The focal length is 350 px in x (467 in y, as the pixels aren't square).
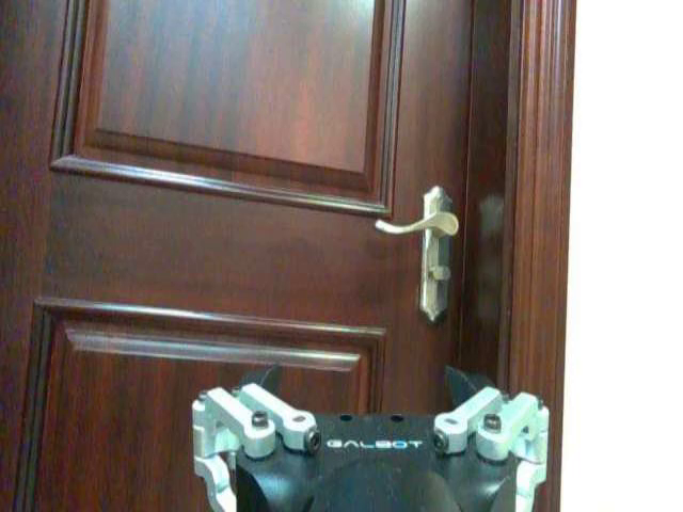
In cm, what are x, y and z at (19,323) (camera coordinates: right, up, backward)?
(-39.1, -5.7, -41.5)

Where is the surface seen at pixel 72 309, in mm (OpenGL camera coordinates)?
(-338, -45, -426)

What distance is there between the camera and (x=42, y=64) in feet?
1.418

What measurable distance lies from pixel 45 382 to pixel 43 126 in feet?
0.775

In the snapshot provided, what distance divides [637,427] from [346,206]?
46.3 cm

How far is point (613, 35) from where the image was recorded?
49.4cm

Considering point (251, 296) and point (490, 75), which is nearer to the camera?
point (251, 296)

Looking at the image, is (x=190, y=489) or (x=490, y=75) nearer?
(x=190, y=489)

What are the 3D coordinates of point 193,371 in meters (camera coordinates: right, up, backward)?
(-0.198, -0.108, -0.451)

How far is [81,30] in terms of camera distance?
0.443m

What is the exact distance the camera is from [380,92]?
520 millimetres

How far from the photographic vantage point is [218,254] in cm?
46.1

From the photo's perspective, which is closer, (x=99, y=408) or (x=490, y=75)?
(x=99, y=408)

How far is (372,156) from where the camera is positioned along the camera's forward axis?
0.512 metres

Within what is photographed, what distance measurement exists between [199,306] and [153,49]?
0.867 ft

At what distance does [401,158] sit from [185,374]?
1.236 feet

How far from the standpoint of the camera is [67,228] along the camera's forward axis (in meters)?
0.429

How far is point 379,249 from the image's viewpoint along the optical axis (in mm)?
506

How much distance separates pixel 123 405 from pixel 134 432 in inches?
1.15

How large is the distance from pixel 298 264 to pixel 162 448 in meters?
0.247

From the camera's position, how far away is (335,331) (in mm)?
487
